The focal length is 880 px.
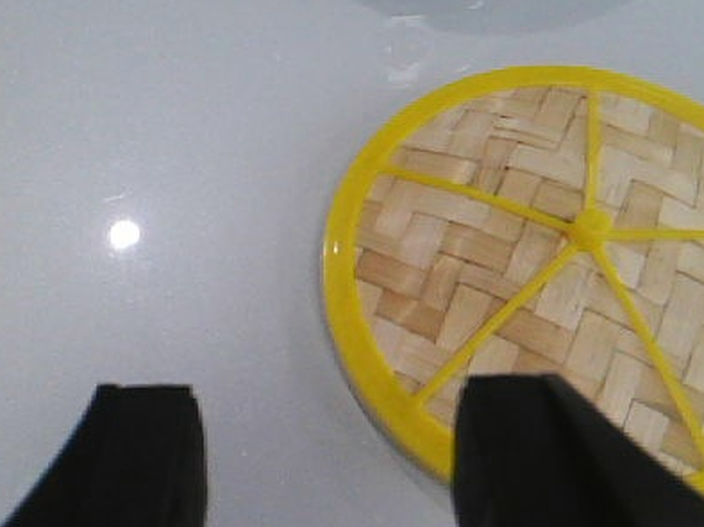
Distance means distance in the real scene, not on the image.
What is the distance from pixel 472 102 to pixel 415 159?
0.148ft

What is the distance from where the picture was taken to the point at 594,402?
0.351 meters

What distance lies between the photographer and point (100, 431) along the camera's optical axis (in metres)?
0.093

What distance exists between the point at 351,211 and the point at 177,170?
0.315 feet

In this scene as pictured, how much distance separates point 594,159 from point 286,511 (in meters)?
0.202

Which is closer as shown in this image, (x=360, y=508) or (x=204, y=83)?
(x=360, y=508)

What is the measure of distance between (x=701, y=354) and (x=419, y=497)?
12.6cm

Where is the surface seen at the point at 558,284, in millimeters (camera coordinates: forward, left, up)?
(366, -84, -8)

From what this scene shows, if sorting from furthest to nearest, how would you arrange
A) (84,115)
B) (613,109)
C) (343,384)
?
(84,115) → (613,109) → (343,384)

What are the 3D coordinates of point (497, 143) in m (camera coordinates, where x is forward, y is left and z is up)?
(0.406, -0.067, 0.055)

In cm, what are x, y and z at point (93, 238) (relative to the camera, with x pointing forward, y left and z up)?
(41.8, 12.4, 1.2)

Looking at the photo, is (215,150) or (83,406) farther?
(215,150)

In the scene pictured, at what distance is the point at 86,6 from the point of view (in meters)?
0.486

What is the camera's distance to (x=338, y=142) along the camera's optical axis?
44.4 cm

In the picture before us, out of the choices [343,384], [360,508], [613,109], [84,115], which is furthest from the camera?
[84,115]

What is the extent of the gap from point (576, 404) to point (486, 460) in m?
0.012

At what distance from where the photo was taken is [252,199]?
0.428m

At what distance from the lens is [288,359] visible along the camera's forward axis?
0.391 meters

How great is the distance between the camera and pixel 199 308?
0.402 metres

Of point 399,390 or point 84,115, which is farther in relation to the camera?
point 84,115

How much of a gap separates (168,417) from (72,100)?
0.397 metres

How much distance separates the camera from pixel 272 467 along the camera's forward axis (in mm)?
369

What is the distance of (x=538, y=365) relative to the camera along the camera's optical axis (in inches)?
14.07
